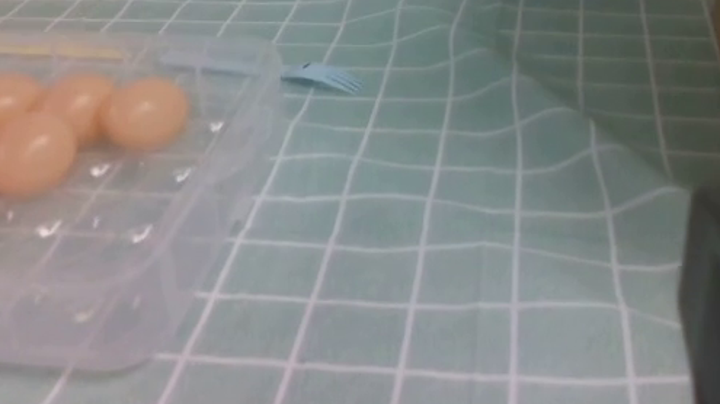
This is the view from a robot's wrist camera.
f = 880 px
Input: Which direction, left or right, is a sideways-moving arm going if it passes over the blue fork at pixel column 316, row 74 before the egg at pixel column 146, row 112?
Output: left
Input: If your gaze crosses the photo side to side and lands on the blue fork at pixel column 316, row 74 earlier than the egg at pixel column 146, row 112, which edge is it heading toward, left or right?
Output: left
